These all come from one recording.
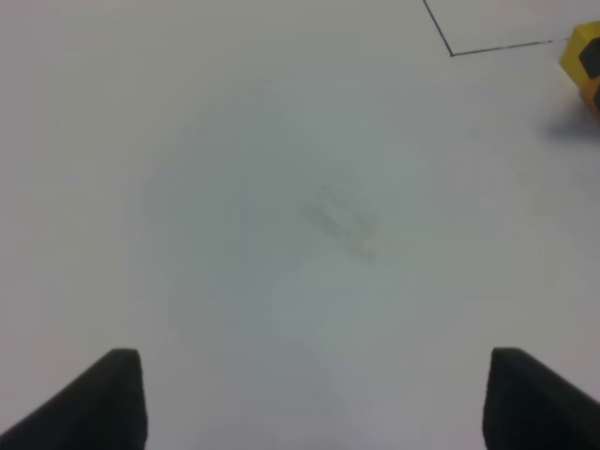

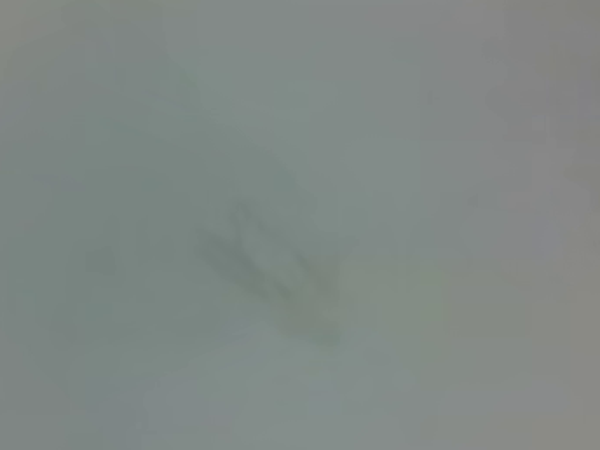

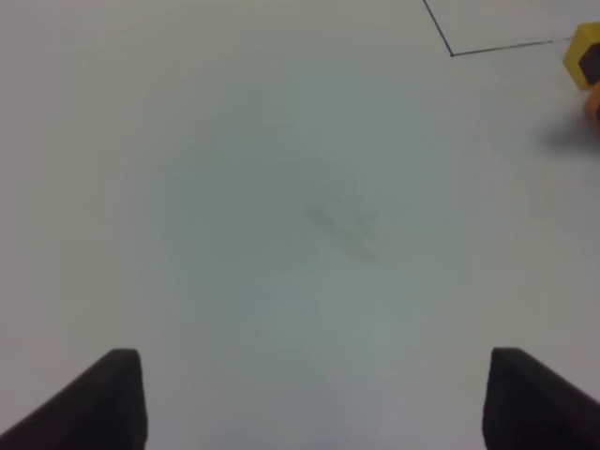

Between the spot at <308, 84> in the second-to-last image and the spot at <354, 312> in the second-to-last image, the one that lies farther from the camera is the spot at <308, 84> in the second-to-last image.
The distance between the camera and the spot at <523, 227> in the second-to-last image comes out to 16.5 inches.
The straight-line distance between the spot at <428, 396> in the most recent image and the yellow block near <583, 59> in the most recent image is 11.8 inches.
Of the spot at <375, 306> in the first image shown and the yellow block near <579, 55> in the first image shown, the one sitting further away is the yellow block near <579, 55> in the first image shown.
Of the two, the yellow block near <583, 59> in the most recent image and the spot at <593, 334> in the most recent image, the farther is the yellow block near <583, 59> in the most recent image.
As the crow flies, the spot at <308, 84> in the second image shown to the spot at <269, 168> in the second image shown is 1.9 inches.
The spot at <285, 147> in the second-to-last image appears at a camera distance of 17.3 inches.
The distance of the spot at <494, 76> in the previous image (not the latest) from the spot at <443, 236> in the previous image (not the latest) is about 3.5 inches.
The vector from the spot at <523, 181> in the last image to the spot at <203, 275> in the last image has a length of 9.4 inches.
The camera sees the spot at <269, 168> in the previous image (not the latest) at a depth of 17.0 inches.
